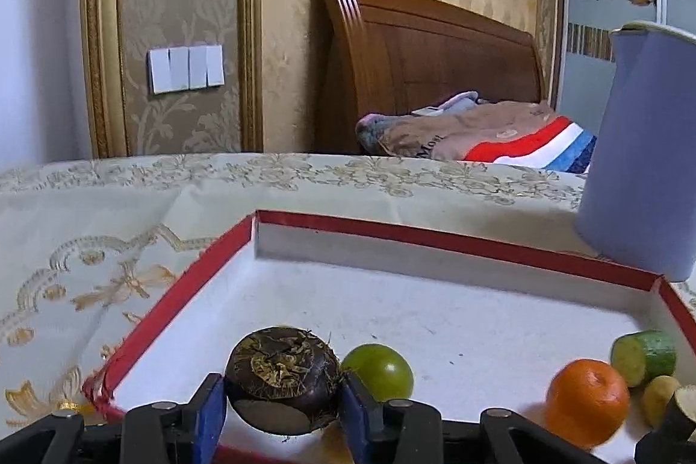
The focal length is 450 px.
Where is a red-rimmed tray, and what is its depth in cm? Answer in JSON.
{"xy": [443, 249], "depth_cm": 29.2}
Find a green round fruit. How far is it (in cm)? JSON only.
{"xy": [378, 372], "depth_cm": 18.5}
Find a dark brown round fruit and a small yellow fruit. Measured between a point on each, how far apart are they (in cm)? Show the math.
Dark brown round fruit: pixel (283, 387), depth ≈ 13.9 cm
Small yellow fruit: pixel (659, 398), depth ≈ 16.6 cm
Gap across the image ≈ 19.8 cm
Depth gap = 16.6 − 13.9 = 2.7 cm
Straight-line distance = √(gap across the image² + depth gap²) = √(19.8² + 2.7²) = 20.0 cm
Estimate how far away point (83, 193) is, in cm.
45.8
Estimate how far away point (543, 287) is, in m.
0.277
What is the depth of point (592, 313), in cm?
26.1
